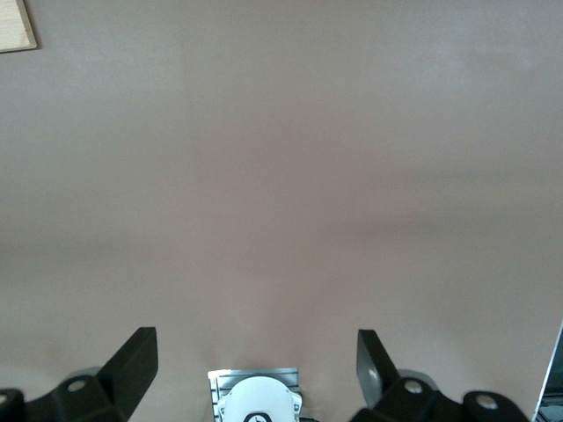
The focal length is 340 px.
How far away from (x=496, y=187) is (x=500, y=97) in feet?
0.53

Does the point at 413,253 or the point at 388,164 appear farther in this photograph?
the point at 413,253

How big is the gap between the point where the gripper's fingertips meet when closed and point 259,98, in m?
0.47

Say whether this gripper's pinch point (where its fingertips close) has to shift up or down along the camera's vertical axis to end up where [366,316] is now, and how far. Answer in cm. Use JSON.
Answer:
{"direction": "down", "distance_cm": 15.7}

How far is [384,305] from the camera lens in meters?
0.70

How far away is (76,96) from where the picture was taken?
0.55 meters

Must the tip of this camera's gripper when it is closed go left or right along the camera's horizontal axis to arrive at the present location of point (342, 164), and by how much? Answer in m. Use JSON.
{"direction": "right", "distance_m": 0.115}

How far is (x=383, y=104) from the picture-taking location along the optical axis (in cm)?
57.4

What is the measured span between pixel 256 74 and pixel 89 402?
0.53 meters

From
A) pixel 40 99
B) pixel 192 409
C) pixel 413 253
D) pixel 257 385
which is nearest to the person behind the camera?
pixel 40 99

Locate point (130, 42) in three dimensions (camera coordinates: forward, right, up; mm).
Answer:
(528, -240, 266)

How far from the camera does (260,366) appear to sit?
743mm

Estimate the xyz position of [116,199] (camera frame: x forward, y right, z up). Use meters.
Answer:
(0.609, -0.300, 0.024)

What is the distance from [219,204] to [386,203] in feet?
1.01

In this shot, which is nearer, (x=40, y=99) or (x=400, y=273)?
(x=40, y=99)

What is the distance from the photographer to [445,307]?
28.05 inches

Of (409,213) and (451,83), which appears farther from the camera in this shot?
(409,213)

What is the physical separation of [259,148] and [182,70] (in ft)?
0.57

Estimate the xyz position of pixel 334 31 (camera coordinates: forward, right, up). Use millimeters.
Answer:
(535, 81, 287)

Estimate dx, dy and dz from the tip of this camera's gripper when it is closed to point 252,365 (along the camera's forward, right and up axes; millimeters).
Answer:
(577, -57, -275)

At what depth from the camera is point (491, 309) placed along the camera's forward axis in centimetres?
72.0

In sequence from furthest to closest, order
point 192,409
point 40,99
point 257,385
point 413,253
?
point 192,409
point 257,385
point 413,253
point 40,99

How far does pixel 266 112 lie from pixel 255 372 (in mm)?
550

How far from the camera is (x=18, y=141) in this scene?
0.57 m

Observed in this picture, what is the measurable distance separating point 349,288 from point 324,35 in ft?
1.53

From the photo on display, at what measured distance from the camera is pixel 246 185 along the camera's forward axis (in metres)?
0.61

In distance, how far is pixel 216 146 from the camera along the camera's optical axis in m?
0.59
